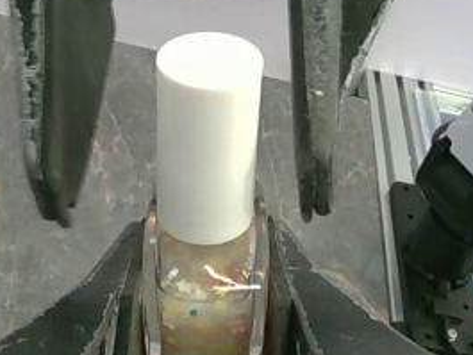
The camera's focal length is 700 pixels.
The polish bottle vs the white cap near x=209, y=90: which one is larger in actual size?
the polish bottle
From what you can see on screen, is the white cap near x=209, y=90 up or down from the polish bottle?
up
